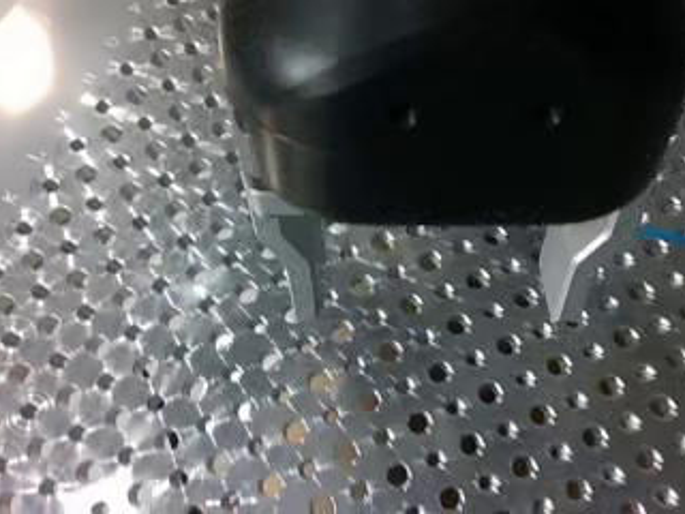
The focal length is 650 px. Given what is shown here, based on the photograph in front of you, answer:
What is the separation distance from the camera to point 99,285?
25.7 centimetres

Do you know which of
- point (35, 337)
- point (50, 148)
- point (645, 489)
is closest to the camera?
point (645, 489)

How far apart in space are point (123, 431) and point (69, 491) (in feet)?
0.085

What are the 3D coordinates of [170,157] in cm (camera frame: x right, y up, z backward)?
(-7.0, 4.1, -27.4)

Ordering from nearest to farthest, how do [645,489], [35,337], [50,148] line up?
[645,489], [35,337], [50,148]

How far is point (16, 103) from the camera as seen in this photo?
0.935 ft

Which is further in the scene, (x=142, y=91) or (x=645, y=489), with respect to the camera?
(x=142, y=91)

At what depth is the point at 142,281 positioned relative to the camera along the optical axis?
0.257 metres

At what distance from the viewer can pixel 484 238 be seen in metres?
0.256

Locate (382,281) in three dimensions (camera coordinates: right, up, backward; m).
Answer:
(0.015, -0.010, -0.252)

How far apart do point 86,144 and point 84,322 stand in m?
0.075

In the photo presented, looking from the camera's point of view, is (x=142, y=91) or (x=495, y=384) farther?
(x=142, y=91)

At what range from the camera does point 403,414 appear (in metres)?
0.235

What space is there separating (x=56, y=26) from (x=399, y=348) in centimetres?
20.5

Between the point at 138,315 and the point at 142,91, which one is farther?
the point at 142,91

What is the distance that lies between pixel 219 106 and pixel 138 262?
7.4 cm

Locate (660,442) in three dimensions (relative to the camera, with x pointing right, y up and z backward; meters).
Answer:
(0.115, -0.067, -0.228)

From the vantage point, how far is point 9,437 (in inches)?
9.40

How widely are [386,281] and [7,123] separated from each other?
0.560 feet

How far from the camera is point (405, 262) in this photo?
255 millimetres

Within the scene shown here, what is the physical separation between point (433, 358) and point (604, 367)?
2.54 inches

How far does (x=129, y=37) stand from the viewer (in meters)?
0.294

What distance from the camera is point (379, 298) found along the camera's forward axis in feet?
0.820
